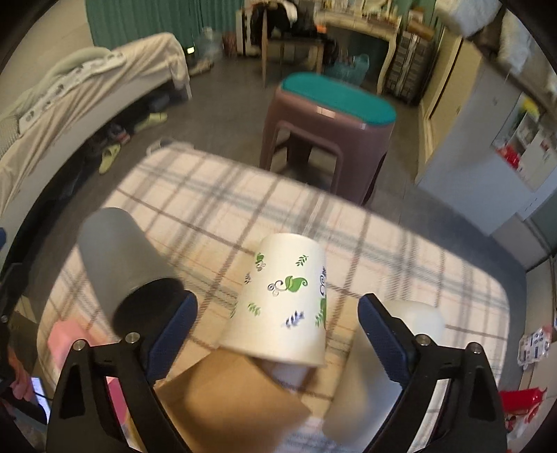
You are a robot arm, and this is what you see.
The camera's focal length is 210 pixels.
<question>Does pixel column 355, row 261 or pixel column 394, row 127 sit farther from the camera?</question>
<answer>Pixel column 394, row 127</answer>
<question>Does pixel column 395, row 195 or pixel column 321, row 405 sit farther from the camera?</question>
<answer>Pixel column 395, row 195</answer>
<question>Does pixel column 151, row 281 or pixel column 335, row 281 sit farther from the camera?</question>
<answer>Pixel column 335, row 281</answer>
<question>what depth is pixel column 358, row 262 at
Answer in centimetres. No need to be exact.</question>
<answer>Roughly 19 cm</answer>
